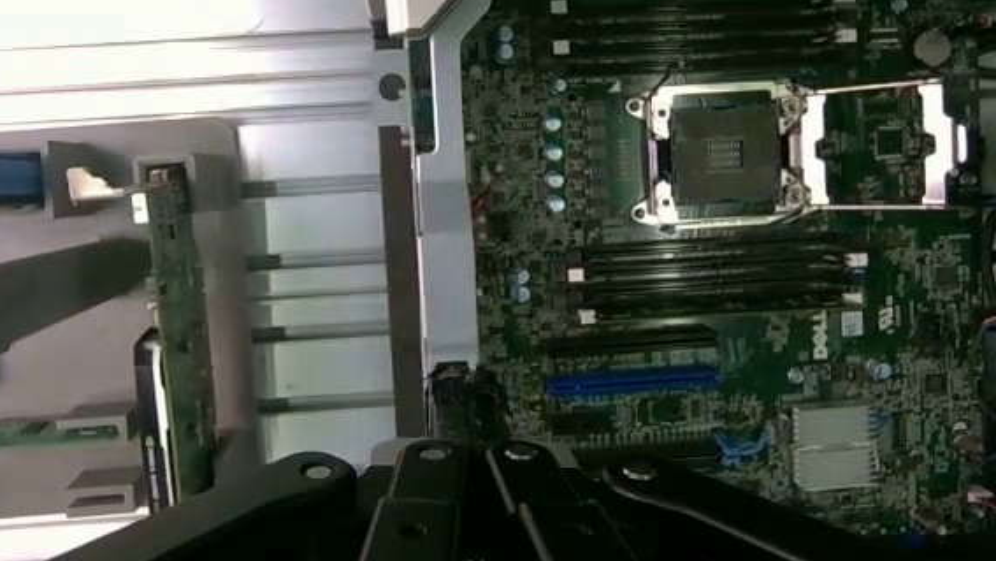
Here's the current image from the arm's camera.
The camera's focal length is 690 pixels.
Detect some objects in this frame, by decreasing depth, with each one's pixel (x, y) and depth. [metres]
black memory slot: [701, 454]; 0.368 m
blue expansion slot: [591, 386]; 0.365 m
black memory slot: [740, 268]; 0.365 m
black memory slot: [765, 243]; 0.364 m
black memory slot: [775, 284]; 0.364 m
black memory slot: [596, 342]; 0.363 m
black memory slot: [793, 296]; 0.362 m
black memory slot: [766, 62]; 0.360 m
black memory slot: [784, 11]; 0.358 m
blue plastic part: [733, 452]; 0.358 m
black memory slot: [650, 23]; 0.357 m
black memory slot: [596, 41]; 0.355 m

